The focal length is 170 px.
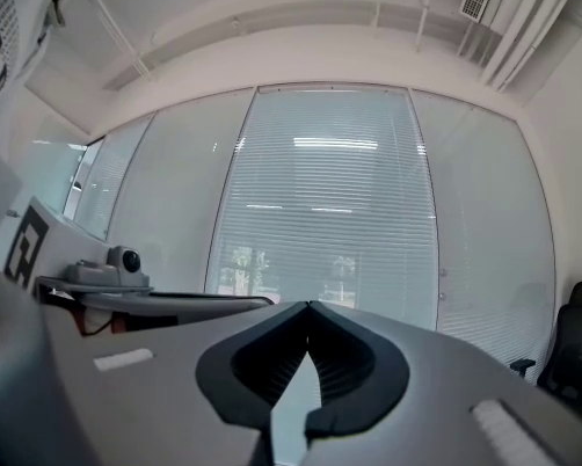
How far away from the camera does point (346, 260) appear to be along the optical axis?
2.406 feet

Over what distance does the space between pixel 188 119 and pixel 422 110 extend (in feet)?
5.45

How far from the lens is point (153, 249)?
95.9 cm

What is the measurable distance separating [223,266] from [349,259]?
0.59 meters

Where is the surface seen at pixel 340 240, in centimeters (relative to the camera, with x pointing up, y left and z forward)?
(-3.5, -21.6, 75.2)

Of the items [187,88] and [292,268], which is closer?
[292,268]

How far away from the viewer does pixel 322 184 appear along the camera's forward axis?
810 mm

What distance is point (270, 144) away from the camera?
0.90 metres

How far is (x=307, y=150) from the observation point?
2.807 feet

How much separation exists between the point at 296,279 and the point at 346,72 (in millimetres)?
1373

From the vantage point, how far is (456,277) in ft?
1.99

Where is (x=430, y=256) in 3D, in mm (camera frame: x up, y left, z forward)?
(-122, -632, 661)

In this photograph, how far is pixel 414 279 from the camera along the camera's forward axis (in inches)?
26.02

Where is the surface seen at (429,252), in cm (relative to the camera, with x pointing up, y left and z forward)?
(-10.1, -62.9, 66.6)

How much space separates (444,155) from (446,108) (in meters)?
0.46

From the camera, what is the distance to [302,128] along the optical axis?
0.89 m

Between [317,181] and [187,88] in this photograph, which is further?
[187,88]

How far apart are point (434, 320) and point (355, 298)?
39.0 centimetres

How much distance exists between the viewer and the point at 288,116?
92.0 centimetres

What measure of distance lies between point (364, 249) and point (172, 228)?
3.445ft

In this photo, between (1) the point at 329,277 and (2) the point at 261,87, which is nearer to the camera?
(1) the point at 329,277
